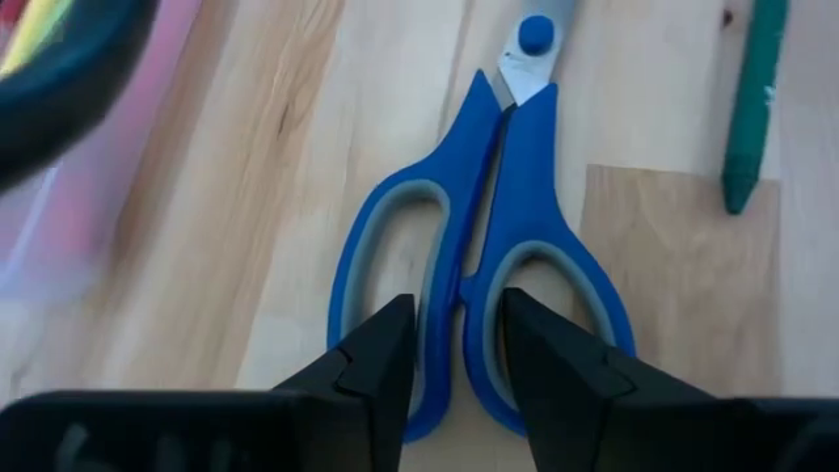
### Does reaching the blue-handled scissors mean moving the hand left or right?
right

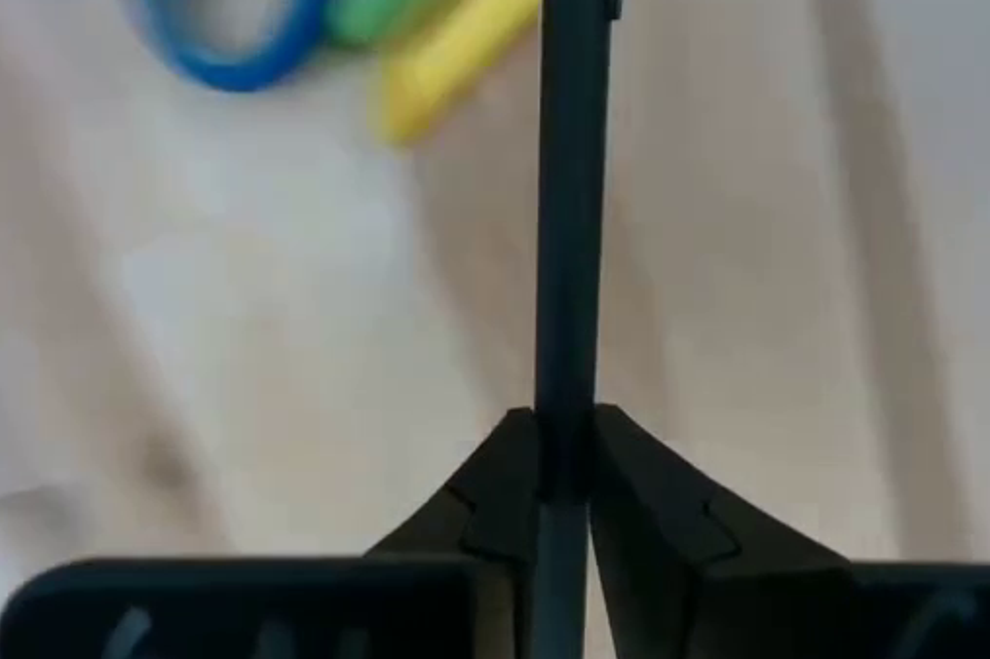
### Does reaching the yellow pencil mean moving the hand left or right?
left

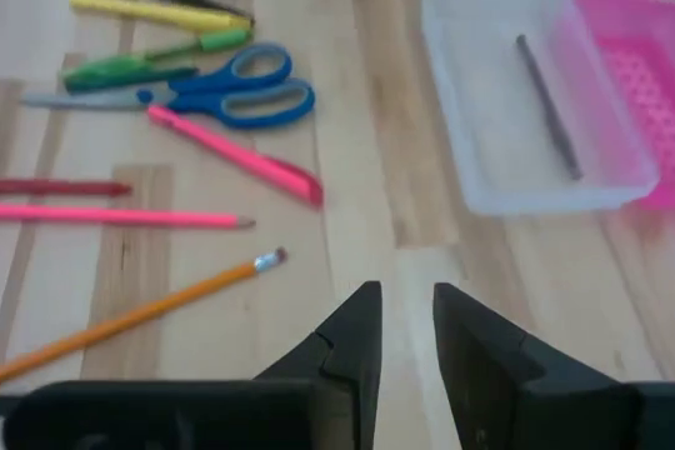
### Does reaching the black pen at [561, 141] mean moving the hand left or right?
right

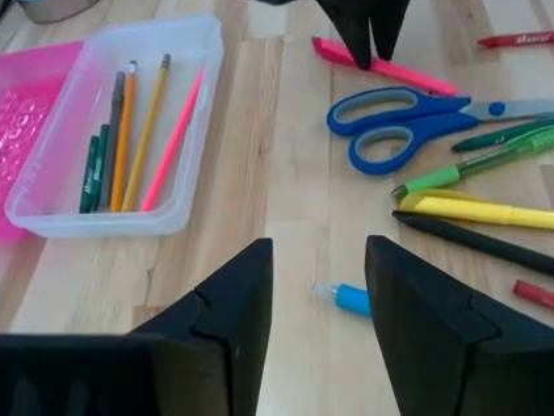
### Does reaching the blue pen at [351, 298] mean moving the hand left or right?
right

